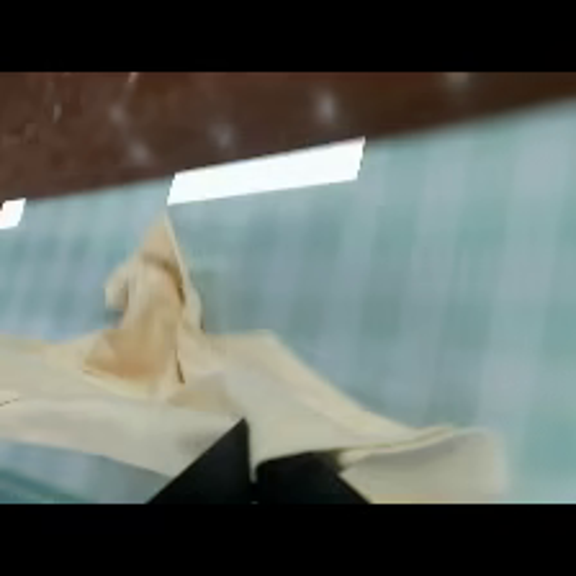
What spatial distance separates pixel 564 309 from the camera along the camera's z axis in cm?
44.8

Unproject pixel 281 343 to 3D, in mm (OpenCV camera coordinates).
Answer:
(31, 23, 581)

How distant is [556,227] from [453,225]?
3.16 inches

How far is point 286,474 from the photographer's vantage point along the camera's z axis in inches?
5.80

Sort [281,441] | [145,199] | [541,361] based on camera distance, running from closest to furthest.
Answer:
1. [281,441]
2. [541,361]
3. [145,199]

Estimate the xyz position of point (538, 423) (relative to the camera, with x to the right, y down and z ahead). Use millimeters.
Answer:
(214, 76, 438)

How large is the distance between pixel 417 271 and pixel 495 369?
10.8 cm

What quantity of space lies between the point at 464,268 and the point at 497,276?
0.092 feet

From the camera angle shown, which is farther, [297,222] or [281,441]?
[297,222]

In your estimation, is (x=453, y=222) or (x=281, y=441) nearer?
(x=281, y=441)

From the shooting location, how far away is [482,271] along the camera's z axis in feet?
1.60

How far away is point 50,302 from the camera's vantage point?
0.81 m

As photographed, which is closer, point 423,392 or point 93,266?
point 423,392

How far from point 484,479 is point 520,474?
2.5 centimetres

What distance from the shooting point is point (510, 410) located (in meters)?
0.45

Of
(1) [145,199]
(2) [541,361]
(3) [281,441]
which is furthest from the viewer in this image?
(1) [145,199]

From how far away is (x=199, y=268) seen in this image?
675 mm

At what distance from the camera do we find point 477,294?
0.49 m

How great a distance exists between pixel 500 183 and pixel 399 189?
0.09 m

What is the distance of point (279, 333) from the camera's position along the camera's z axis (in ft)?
1.93

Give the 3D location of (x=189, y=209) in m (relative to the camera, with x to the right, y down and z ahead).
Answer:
(-0.074, -0.134, 0.714)

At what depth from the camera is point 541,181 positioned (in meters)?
0.48

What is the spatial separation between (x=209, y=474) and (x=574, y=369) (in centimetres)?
38.4
